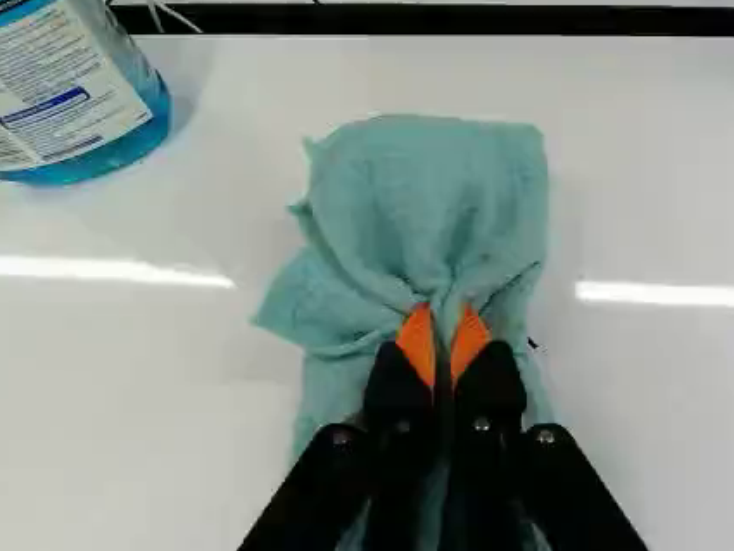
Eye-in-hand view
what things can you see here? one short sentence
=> a teal cloth, a labeled bottle with liquid in it and a black gripper with orange tips, over a shiny white surface.
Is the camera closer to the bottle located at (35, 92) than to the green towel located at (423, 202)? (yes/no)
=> no
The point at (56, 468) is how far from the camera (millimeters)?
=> 216
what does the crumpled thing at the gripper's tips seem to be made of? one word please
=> fabric
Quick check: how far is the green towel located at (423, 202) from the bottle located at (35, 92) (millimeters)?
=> 205
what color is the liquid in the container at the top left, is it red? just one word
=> blue
